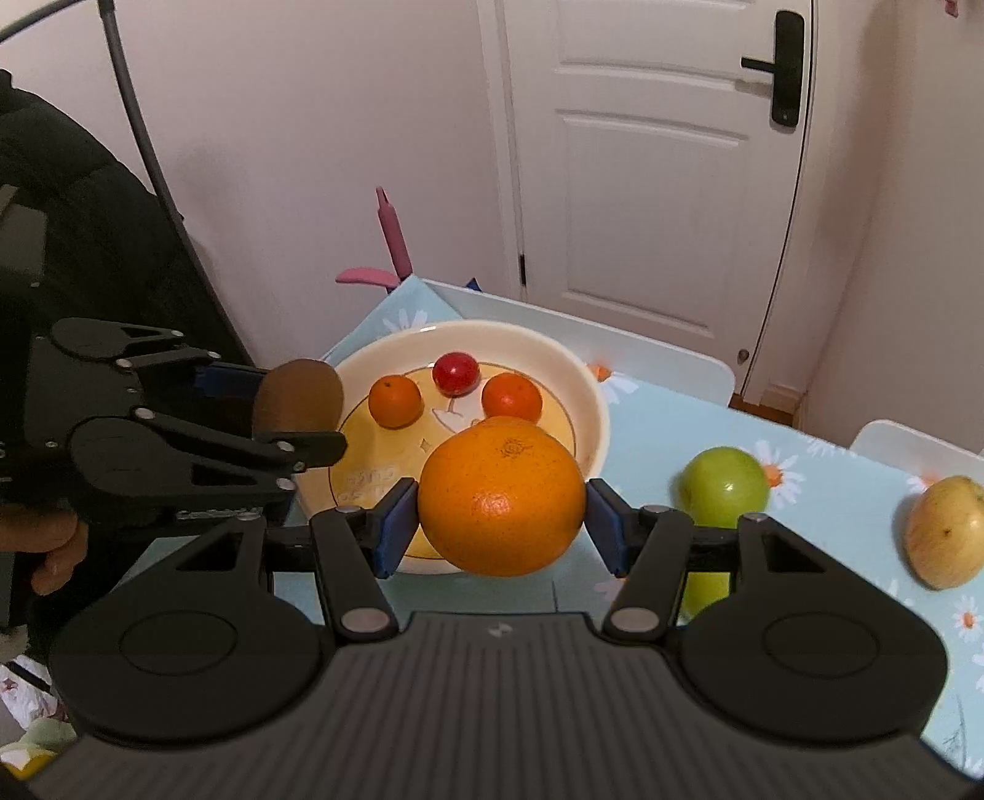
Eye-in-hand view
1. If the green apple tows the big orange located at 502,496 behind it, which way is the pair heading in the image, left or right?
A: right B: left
A
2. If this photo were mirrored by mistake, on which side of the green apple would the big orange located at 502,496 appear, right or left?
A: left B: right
B
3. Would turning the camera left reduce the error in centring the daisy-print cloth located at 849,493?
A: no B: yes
A
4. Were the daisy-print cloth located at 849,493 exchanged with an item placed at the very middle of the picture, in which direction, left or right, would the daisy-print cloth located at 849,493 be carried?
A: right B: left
B
